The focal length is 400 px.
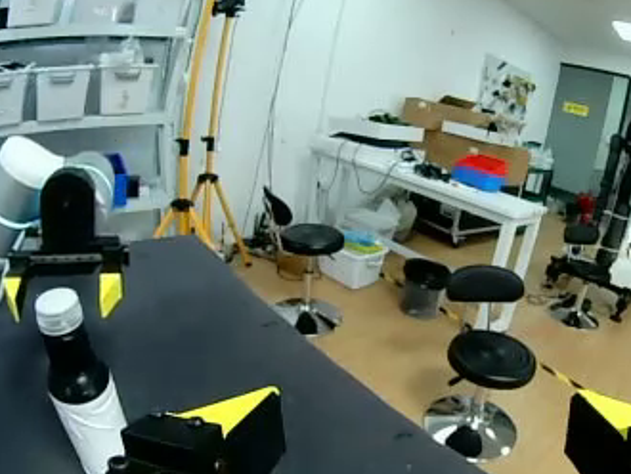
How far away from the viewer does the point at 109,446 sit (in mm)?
296

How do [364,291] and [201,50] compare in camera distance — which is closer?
[201,50]

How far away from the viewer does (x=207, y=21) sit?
1.626m

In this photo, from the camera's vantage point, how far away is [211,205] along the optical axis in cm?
264.2

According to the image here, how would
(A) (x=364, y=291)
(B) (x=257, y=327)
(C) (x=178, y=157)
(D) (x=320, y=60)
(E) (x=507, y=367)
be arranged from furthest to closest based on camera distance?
(D) (x=320, y=60)
(A) (x=364, y=291)
(C) (x=178, y=157)
(E) (x=507, y=367)
(B) (x=257, y=327)

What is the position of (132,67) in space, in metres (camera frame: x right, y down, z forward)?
(-0.879, -0.748, 1.596)

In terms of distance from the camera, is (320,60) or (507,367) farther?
(320,60)

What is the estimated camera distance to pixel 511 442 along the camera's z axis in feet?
4.185

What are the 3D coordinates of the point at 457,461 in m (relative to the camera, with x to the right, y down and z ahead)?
(0.142, 0.247, 0.370)

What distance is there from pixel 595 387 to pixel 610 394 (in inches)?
3.78

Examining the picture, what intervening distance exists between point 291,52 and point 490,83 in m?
2.484

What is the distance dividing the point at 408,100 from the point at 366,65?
0.557 meters

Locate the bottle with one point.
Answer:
(83,383)

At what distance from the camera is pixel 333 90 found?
292.7 cm

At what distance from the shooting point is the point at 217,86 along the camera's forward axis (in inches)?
82.42

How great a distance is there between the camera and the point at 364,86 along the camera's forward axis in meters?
3.068

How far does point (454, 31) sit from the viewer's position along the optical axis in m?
3.372

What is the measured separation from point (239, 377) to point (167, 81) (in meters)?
1.943
